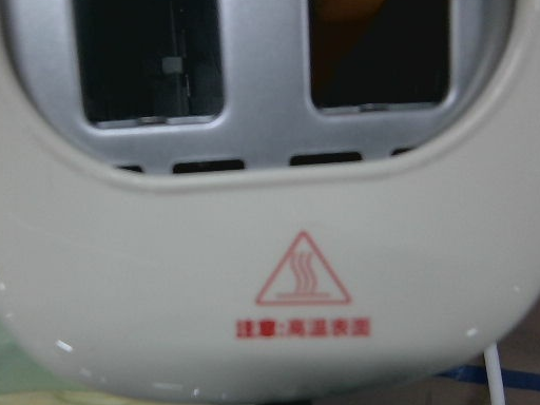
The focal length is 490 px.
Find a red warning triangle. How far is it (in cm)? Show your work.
Pixel: (302, 267)
Edge pixels: (303, 231), (303, 305)
Apparent span = 305 − 231 = 74 px
True span ≈ 1.4 cm
Depth = focal length × true span ÷ apparent span = 490 × 1.4 ÷ 74 = 9.3 cm
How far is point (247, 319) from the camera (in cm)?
9.1
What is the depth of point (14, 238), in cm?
9.0
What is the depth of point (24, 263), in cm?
9.1
